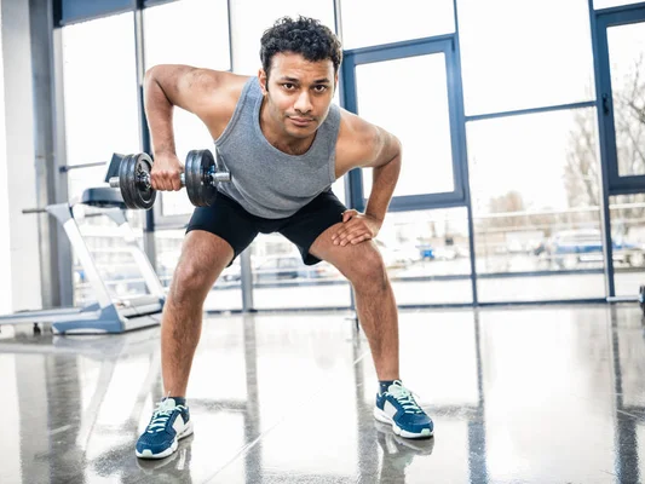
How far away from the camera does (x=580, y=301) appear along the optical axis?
406 centimetres

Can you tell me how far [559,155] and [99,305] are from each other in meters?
3.77

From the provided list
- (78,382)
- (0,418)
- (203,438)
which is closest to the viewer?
(203,438)

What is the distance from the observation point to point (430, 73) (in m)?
4.49

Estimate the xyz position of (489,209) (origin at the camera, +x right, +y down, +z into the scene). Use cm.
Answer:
(140, -27, 439)

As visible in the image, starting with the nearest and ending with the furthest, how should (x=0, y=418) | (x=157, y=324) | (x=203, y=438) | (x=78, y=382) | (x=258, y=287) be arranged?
(x=203, y=438)
(x=0, y=418)
(x=78, y=382)
(x=157, y=324)
(x=258, y=287)

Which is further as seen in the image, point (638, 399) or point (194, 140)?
point (194, 140)

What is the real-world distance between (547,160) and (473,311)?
139 cm

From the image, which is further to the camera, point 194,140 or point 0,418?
point 194,140

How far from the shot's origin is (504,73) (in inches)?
170

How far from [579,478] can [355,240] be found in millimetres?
804

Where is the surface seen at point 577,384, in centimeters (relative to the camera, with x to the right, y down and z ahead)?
(86, 48, 176)

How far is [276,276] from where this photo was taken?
4958 mm

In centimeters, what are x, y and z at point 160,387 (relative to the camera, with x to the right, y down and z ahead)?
(-63, 57, 203)

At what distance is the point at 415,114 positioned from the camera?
4.55 m

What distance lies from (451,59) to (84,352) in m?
3.58

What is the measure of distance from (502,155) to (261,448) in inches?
145

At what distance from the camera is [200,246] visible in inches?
58.6

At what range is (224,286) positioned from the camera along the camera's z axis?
5.12 m

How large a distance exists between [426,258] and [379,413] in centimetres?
324

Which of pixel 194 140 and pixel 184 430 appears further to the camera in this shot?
pixel 194 140

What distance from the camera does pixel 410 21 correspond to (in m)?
4.52

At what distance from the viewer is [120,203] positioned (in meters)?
3.91
